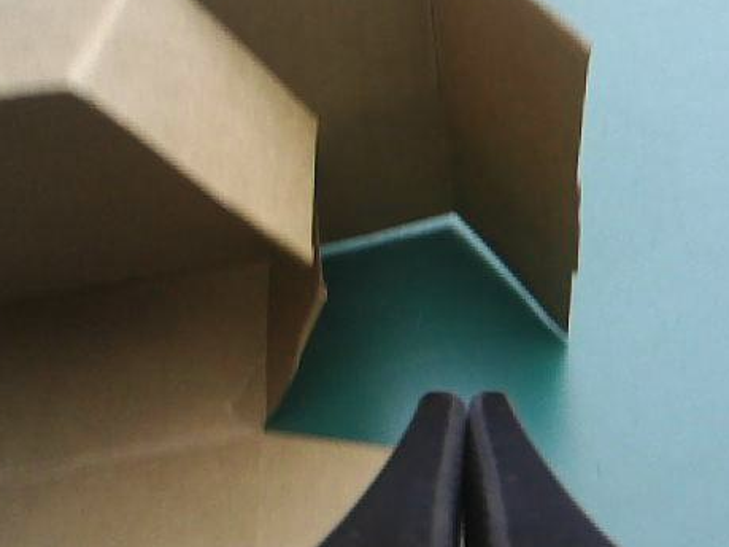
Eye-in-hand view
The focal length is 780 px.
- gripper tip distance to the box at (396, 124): 9.8 inches
